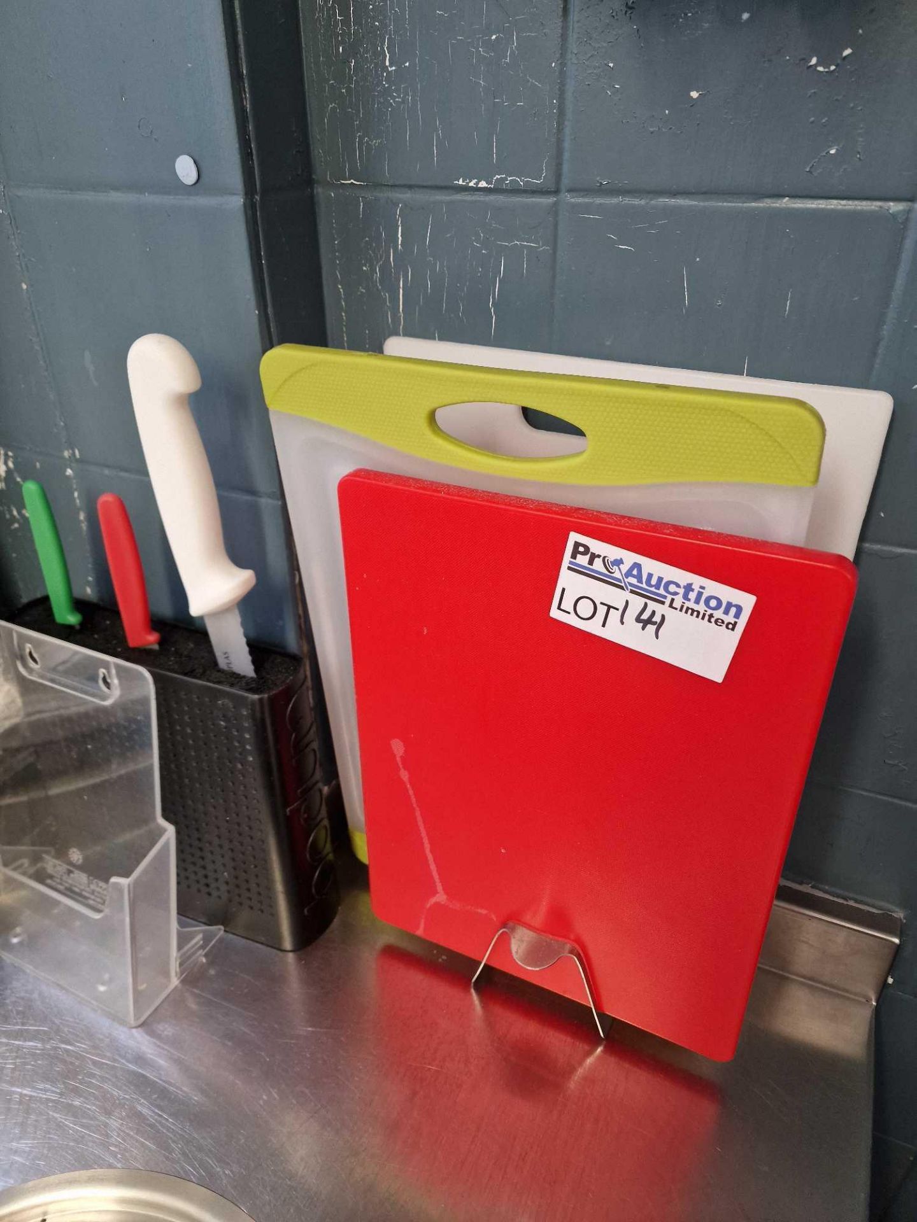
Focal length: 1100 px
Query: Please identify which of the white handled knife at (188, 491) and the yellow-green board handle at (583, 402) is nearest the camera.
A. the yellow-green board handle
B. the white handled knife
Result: A.
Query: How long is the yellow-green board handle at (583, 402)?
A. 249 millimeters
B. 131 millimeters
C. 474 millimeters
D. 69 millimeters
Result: A.
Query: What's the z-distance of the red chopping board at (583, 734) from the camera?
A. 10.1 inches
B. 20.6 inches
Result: B.
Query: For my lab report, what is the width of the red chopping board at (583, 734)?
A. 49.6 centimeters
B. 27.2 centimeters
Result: B.
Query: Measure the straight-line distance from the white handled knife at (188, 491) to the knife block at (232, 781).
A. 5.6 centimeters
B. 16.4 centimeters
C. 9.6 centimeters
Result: B.
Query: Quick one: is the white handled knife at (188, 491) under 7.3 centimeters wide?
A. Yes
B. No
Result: A.
